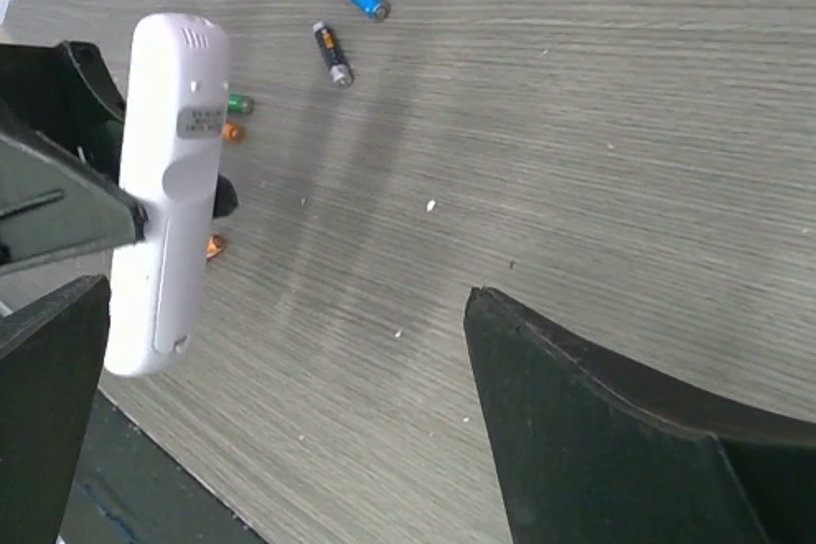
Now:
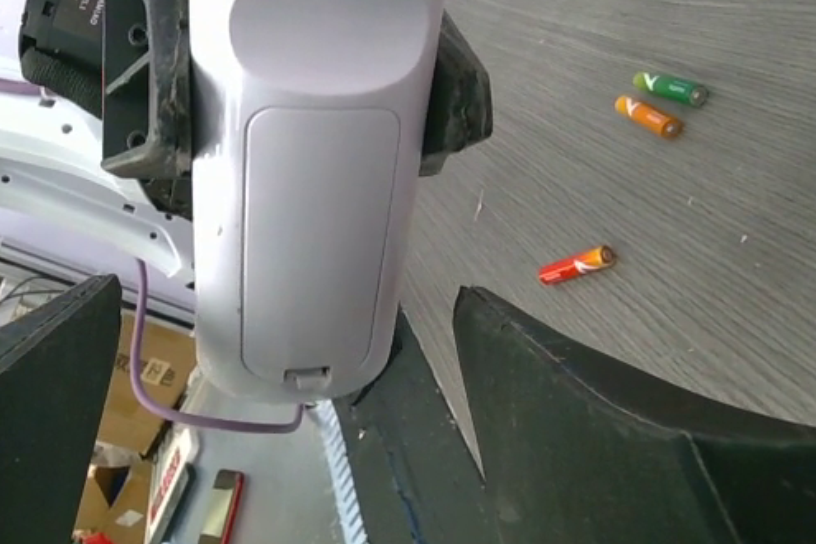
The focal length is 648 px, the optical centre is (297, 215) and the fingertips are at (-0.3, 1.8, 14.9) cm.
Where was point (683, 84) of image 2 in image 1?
[235, 98]
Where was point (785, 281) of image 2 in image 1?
[334, 222]
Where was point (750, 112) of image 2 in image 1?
[282, 111]
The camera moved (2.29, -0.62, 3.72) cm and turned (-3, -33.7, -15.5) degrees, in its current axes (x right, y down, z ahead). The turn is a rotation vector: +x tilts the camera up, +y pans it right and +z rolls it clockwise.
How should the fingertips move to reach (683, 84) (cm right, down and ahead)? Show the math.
In image 1: (235, 98)
Lens distortion: small
With the camera's turn undone = (235, 98) rotated by (3, 33.7, 15.5) degrees = (689, 86)
Shift in x = 689 - 683 = 6 px, too small to triangulate
Depth by eye ~ 30.6 cm
Right of the camera ~ 18.4 cm
Down from the camera ~ -6.2 cm
Offset = (right, down, depth) - fingertips = (18.4, -6.2, 30.6) - (-0.3, 1.8, 14.9) = (18.7, -8.0, 15.7) cm
If I closed now, would that point be between the fingertips? no
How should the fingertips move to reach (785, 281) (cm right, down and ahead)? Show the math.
In image 1: (334, 222)
Lens distortion: small
With the camera's turn undone = (334, 222) rotated by (3, 33.7, 15.5) degrees = (780, 258)
Shift in y = 258 - 281 = -23 px
Pixels from centre = 258 - 215 = 43 px
Depth = (focal length * move down - pixels from centre * move ahead) / shift = (648 * (-0.62) - 43 * 3.72) / (-23) = (-401.76 - 159.96) / (-23) = -561.72 / (-23) = 24.4 cm
Right of the camera ~ 18.6 cm
Down from the camera ~ 2.5 cm
Offset = (right, down, depth) - fingertips = (18.6, 2.5, 24.4) - (-0.3, 1.8, 14.9) = (18.9, 0.7, 9.5) cm
If I closed now, would that point be between the fingertips? no
